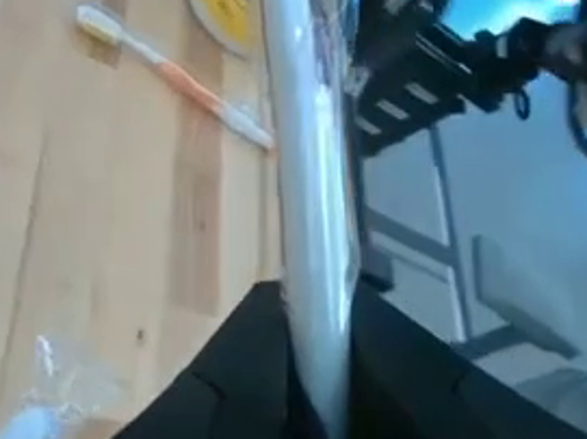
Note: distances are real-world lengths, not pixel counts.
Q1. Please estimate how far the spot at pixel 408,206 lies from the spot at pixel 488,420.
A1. 92.4in

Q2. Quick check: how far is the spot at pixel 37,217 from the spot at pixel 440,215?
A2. 88.0in

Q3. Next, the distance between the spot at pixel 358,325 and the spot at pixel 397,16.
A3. 6.0in

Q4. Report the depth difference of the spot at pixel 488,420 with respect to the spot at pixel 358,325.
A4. -0.9in

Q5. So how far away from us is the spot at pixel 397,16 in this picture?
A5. 8.6in

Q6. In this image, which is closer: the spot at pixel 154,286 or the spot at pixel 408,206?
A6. the spot at pixel 154,286

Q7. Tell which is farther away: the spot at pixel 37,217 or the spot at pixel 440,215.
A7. the spot at pixel 440,215

